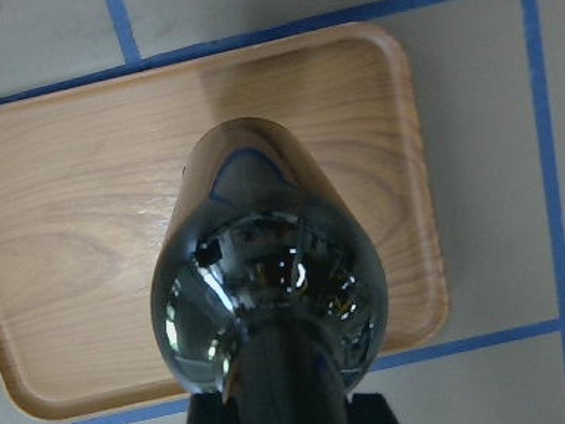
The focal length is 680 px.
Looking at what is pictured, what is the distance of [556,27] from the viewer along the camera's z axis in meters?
0.430

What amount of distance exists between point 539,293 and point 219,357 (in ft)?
1.191

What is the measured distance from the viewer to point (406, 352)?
49.4 centimetres

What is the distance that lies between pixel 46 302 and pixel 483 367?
1.020 ft

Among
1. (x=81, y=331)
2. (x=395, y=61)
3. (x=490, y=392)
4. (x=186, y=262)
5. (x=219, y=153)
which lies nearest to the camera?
(x=186, y=262)

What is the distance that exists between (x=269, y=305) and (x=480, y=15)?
30.9cm

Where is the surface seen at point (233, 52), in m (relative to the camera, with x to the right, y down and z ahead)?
(-0.030, -0.098, 0.416)

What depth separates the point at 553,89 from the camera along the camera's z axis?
44.2 centimetres

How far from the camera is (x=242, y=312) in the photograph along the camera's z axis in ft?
0.594

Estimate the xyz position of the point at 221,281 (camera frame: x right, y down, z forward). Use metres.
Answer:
(-0.017, 0.019, 0.189)

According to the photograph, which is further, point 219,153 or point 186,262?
point 219,153

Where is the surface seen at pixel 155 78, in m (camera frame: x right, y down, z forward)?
(-0.079, -0.083, 0.418)

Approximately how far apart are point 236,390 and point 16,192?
12.79 inches

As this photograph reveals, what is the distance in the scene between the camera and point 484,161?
45.4 cm

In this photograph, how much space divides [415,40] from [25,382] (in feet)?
1.153

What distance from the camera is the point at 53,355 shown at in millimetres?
471

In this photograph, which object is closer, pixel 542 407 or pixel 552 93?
pixel 552 93

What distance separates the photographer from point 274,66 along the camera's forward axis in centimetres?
42.1

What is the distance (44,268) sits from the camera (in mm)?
450

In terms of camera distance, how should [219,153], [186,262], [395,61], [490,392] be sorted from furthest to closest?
[490,392] → [395,61] → [219,153] → [186,262]

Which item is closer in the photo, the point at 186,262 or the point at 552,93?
the point at 186,262

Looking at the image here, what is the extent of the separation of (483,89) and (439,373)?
8.01 inches

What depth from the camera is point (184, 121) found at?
1.403 ft
